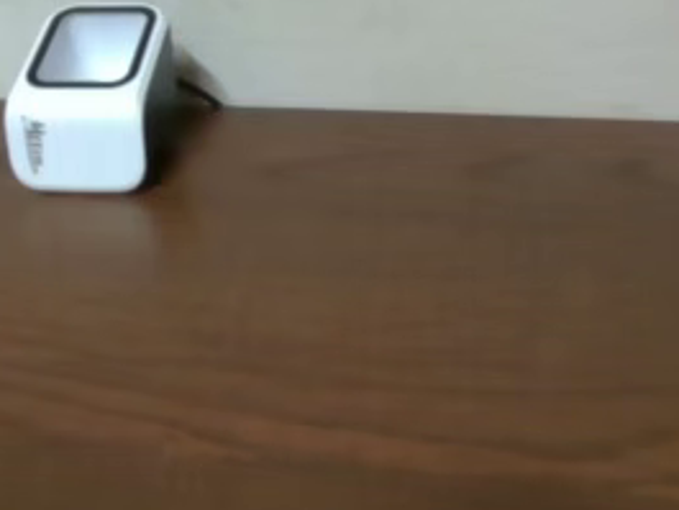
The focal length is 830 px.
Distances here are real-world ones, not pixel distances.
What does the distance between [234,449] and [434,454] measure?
80mm

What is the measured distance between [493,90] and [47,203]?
1.023 ft

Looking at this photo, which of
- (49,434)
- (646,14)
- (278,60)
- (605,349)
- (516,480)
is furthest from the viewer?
(278,60)

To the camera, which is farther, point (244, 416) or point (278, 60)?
point (278, 60)

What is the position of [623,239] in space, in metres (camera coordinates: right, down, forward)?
(0.157, -0.009, 0.463)

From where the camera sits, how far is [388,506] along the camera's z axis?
0.31 meters

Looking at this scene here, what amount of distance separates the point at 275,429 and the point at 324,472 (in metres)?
0.03

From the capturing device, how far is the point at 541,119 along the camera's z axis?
0.60m

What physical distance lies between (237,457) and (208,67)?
35.6 cm

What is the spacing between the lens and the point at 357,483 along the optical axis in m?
0.32

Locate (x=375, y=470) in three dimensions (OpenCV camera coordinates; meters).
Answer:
(0.014, 0.083, 0.326)

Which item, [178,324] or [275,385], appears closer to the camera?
[275,385]

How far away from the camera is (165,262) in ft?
1.49

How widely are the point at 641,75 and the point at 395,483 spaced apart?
1.220 feet

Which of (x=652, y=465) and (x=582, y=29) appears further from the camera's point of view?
(x=582, y=29)

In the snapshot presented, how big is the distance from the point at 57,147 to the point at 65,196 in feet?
0.12

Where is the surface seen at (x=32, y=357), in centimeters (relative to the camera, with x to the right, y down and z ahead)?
(-14.4, 4.8, 38.7)

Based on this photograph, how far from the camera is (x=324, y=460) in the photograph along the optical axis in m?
0.33

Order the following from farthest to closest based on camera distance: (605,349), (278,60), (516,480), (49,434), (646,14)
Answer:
(278,60)
(646,14)
(605,349)
(49,434)
(516,480)

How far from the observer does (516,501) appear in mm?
312

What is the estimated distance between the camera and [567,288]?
0.43m

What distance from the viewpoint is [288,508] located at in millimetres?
311

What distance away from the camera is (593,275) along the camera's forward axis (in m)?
0.43
